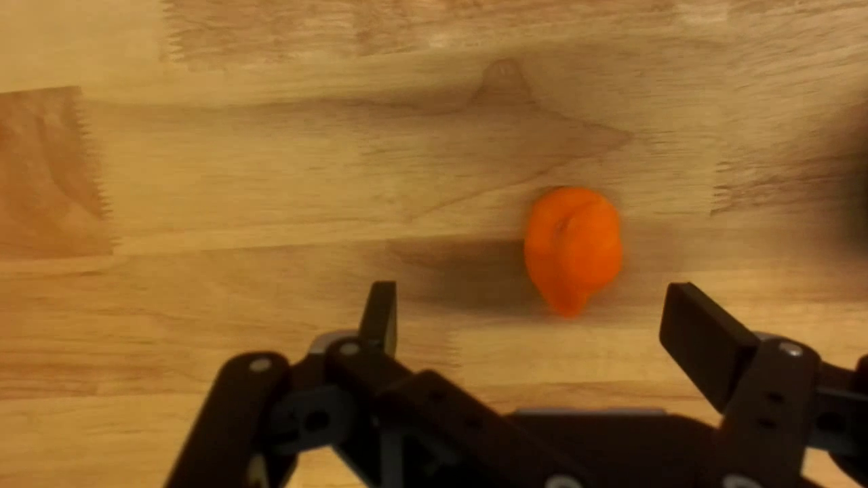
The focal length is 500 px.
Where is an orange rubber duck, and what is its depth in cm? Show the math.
Location: (576, 238)
Edges: (533, 281), (611, 204)
Size in pixels = √((611 - 533)² + (281 - 204)²) = 110 px
Actual size ≈ 4.0 cm
Depth = focal length × actual size / size in pixels = 500 × 4.0 / 110 = 18.2 cm
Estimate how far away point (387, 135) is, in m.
0.210
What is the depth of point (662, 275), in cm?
21.6
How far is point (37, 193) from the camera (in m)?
0.232
